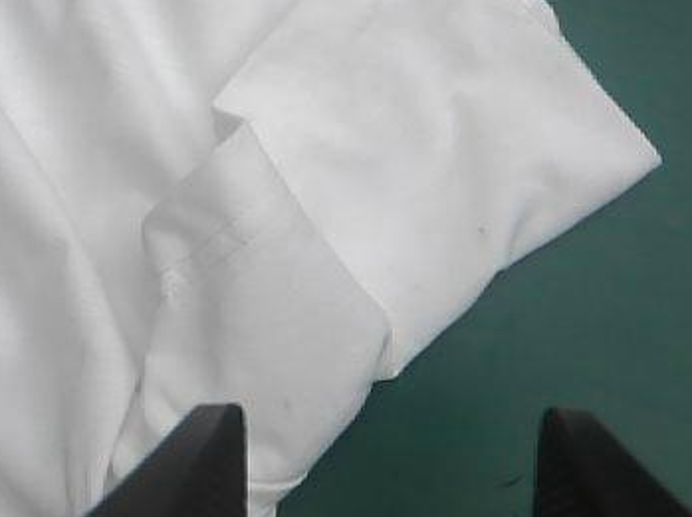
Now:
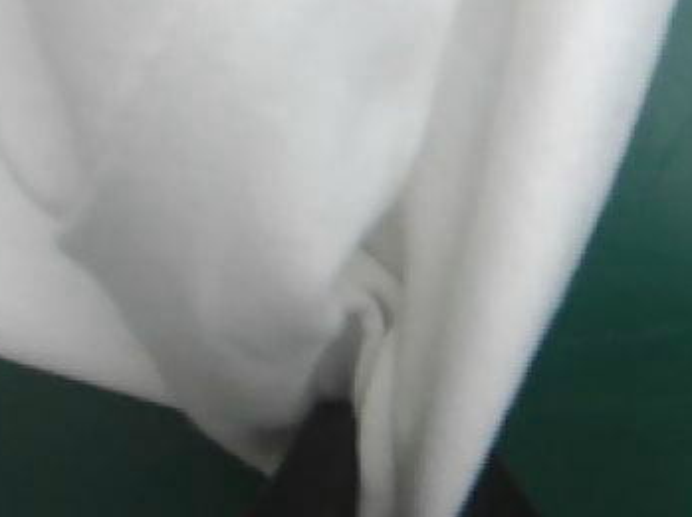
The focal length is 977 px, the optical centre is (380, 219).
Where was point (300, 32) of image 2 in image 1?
[125, 439]
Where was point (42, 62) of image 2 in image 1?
[26, 449]
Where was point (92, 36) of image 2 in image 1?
[47, 439]
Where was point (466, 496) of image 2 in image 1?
on the gripper
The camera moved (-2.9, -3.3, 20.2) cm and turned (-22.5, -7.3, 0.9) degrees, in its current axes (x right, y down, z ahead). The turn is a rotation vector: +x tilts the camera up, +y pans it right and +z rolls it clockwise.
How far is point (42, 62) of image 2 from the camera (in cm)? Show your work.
In image 1: (26, 449)
Lens distortion: small
Corrected for the turn = (26, 449) rotated by (22.5, 7.3, -0.9) degrees = (167, 62)
Parallax in x = 167 - 42 = 125 px
Pixels from centre = 167 - 380 = -213 px
Depth = (focal length * move right - pixels from centre * move ahead) / parallax = (977 * (-2.9) - (-213) * 20.2) / 125 = (-2833.3 - (-4302.6)) / 125 = 1469.3 / 125 = 11.8 cm
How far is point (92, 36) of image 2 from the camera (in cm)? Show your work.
In image 1: (47, 439)
Lens distortion: small
Corrected for the turn = (47, 439) rotated by (22.5, 7.3, -0.9) degrees = (185, 53)
Parallax in x = 185 - 92 = 93 px
Pixels from centre = 185 - 380 = -195 px
Depth = (focal length * move right - pixels from centre * move ahead) / parallax = (977 * (-2.9) - (-195) * 20.2) / 93 = (-2833.3 - (-3939)) / 93 = 1105.7 / 93 = 11.9 cm
